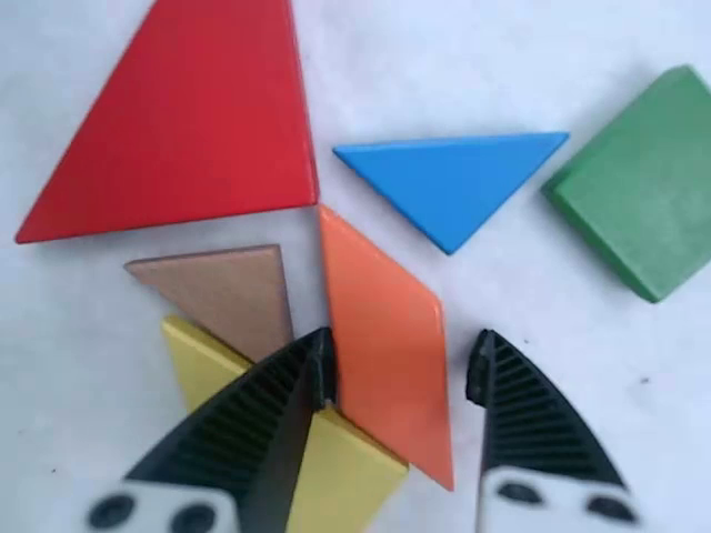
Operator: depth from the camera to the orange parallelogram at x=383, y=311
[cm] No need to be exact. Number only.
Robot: 12
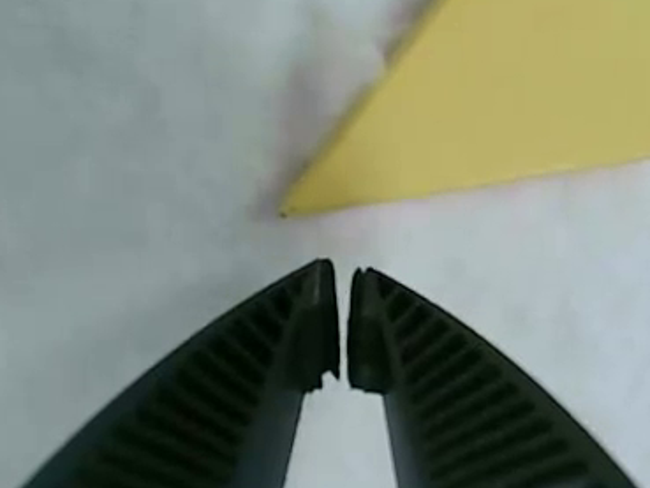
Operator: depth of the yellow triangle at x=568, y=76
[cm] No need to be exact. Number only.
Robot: 14
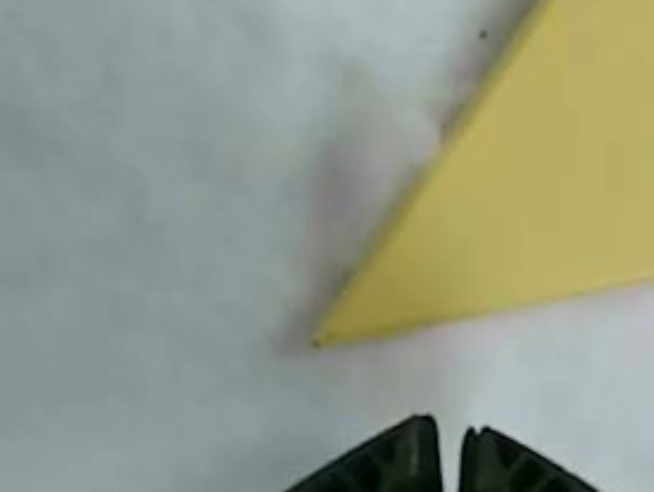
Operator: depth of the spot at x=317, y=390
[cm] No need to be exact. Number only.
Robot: 15
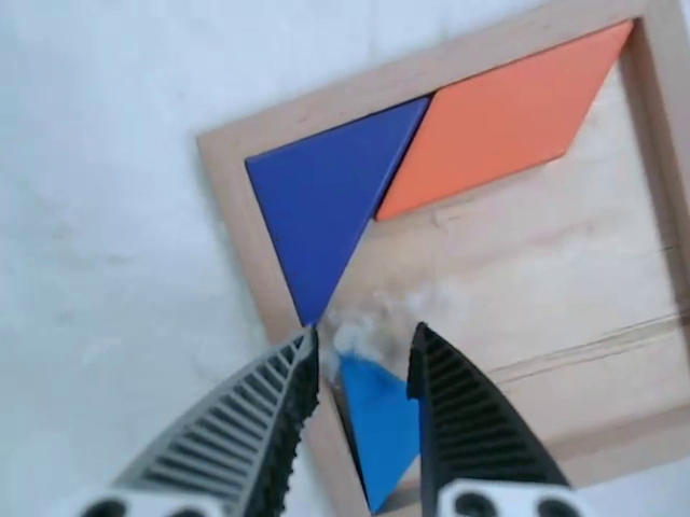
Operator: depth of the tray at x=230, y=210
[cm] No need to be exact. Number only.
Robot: 12
